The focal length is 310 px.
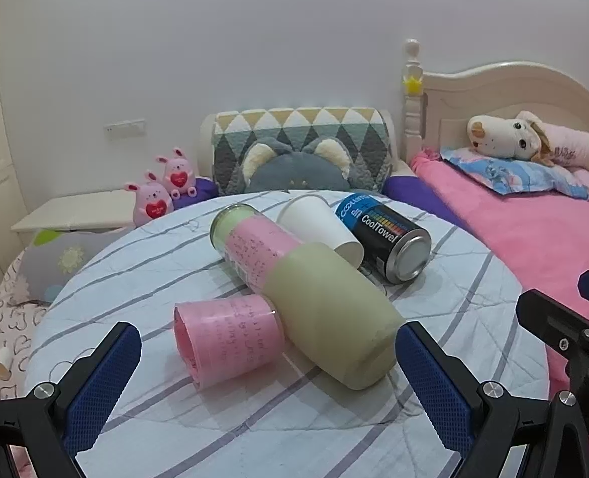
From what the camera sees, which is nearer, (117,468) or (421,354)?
(421,354)

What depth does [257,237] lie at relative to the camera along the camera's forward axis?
0.28 metres

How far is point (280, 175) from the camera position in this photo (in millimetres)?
976

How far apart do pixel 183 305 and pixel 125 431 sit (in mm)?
106

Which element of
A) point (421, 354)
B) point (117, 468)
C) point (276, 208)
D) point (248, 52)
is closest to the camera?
point (421, 354)

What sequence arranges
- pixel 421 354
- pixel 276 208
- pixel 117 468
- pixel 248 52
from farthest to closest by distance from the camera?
pixel 248 52, pixel 276 208, pixel 117 468, pixel 421 354

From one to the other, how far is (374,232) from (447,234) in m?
0.15

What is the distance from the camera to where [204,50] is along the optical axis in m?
1.07

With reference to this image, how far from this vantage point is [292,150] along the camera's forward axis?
100.2 centimetres

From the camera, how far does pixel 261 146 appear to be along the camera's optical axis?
3.342ft

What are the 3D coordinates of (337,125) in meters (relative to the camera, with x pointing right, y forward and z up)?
(0.165, 1.083, 0.417)

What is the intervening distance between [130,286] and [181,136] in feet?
3.66

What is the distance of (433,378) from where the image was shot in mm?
81

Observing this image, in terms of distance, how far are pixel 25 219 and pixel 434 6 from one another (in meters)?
2.20

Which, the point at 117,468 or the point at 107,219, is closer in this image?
the point at 117,468

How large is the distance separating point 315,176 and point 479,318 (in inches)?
30.59

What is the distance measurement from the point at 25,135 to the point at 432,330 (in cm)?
204.6

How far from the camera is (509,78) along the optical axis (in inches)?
39.98

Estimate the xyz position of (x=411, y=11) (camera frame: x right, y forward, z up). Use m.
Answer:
(0.507, 0.949, 0.921)

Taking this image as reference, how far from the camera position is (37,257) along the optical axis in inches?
35.77

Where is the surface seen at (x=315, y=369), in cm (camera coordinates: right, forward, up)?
(1.8, 22.4, -10.0)

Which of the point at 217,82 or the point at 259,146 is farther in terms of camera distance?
the point at 217,82

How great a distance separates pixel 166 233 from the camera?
427mm
